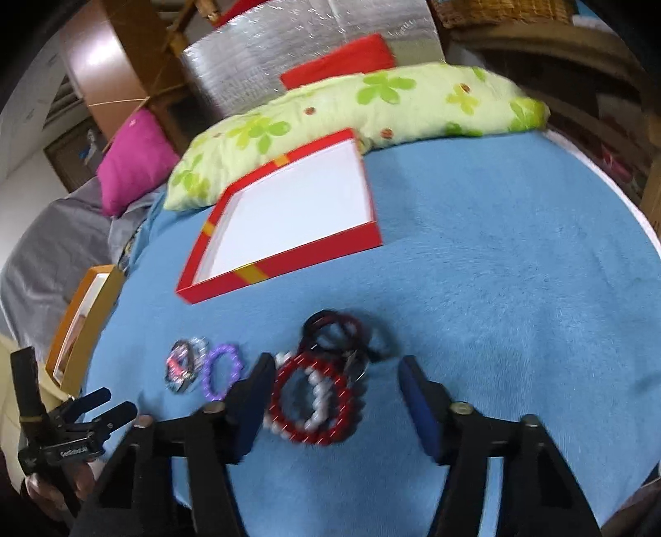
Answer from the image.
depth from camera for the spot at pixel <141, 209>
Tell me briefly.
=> About 666 mm from the camera.
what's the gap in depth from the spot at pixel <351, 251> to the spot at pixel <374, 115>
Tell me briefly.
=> Approximately 88 mm.
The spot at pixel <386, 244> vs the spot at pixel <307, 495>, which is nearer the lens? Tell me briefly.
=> The spot at pixel <307, 495>, it seems.
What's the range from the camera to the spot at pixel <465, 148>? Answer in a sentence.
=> It's roughly 313 mm from the lens.
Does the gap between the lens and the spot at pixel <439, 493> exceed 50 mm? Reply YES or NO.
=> YES.
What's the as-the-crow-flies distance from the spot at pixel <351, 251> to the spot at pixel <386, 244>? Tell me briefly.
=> ~34 mm
